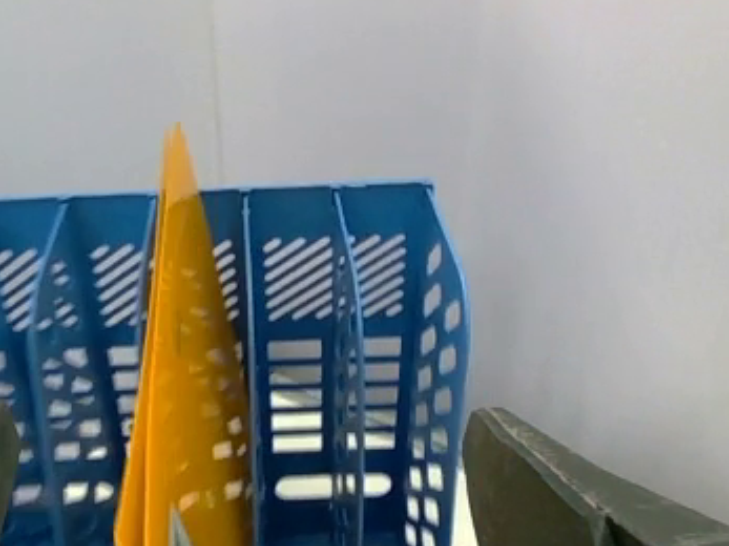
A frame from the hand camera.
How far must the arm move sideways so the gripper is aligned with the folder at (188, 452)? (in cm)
2.6 centimetres to the left
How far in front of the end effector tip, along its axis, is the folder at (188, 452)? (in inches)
roughly 3.6 inches
